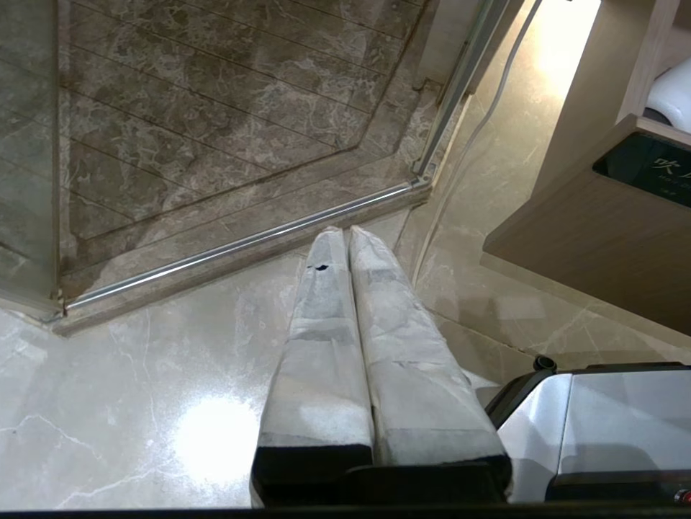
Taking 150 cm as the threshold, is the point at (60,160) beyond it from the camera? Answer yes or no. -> No.
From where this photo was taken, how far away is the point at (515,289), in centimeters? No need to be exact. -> 72 cm.
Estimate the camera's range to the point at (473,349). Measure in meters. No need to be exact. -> 0.69 m.
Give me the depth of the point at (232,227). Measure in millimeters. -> 685 mm.
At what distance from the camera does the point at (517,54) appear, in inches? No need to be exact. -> 33 in.
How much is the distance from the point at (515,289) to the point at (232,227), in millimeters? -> 424 mm.
